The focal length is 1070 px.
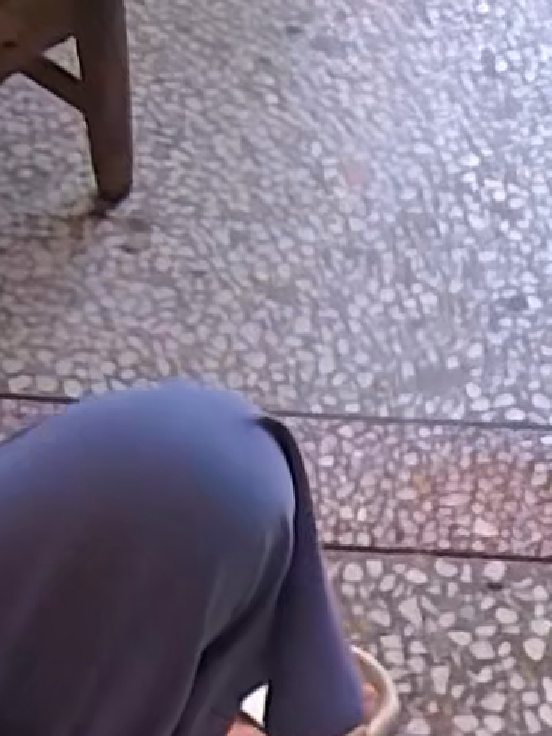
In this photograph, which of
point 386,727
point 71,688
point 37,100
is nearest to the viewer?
point 71,688

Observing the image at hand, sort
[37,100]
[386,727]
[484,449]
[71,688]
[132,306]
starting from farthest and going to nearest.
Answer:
[37,100] → [132,306] → [484,449] → [386,727] → [71,688]

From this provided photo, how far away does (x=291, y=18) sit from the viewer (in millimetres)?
1411

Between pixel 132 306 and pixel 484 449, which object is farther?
pixel 132 306

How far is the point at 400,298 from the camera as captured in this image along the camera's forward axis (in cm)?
108.7

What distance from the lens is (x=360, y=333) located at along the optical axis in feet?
3.446

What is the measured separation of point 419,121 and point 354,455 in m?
0.485

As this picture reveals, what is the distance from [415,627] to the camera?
2.826 feet

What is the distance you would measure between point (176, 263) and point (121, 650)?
2.349 feet

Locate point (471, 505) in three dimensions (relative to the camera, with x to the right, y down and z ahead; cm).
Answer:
(17.0, 12.0, 93.0)

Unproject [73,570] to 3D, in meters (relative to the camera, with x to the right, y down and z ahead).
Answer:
(-0.086, 0.085, 0.443)

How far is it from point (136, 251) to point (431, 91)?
1.402 ft

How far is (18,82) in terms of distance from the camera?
129.4 cm

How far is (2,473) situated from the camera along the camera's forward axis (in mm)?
448

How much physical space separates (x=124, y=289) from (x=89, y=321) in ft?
0.187

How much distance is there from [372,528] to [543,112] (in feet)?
1.970

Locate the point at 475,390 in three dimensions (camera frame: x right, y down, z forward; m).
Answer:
(0.186, 0.022, 1.007)

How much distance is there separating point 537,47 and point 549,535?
27.54 inches

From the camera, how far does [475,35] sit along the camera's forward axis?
1.383 metres

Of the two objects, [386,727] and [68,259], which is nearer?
[386,727]

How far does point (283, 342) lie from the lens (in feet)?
3.376

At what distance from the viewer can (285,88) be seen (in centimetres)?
131.6

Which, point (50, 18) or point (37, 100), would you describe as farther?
point (37, 100)
